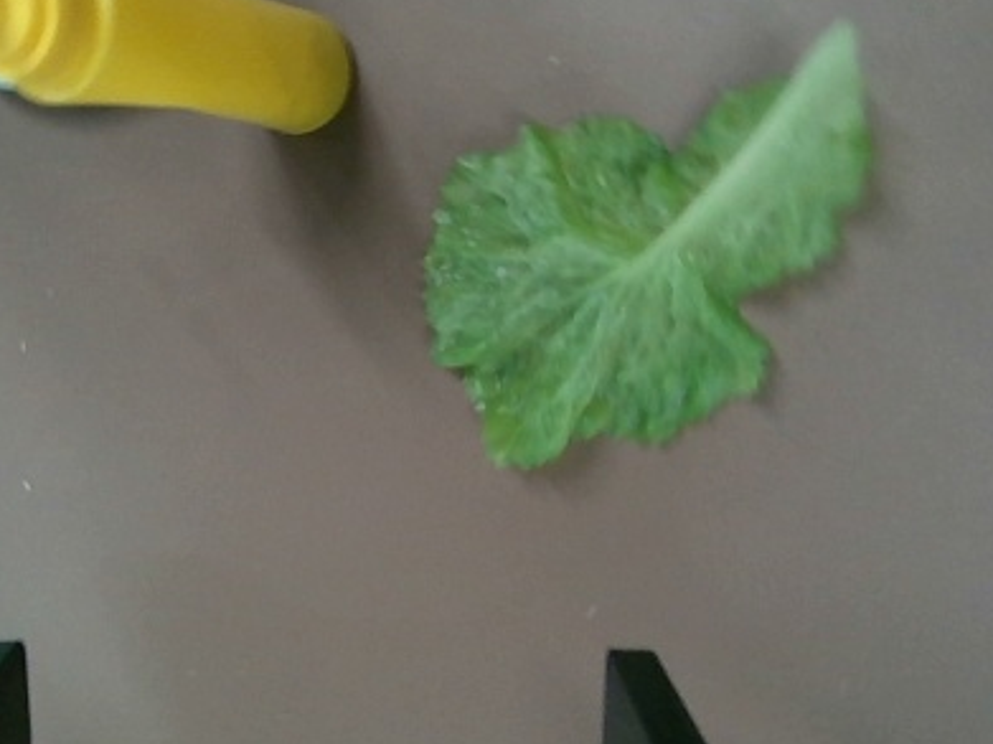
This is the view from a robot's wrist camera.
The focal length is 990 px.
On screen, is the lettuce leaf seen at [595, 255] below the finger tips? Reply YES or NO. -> NO.
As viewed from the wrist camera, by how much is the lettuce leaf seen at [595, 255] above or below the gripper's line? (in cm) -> 5.9 up
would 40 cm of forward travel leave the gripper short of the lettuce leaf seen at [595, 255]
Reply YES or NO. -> NO.
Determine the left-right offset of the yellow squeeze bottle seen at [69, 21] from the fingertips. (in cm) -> 7.0 to the left
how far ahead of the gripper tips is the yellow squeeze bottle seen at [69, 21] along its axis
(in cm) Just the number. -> 10.3
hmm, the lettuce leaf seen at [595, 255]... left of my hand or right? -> right
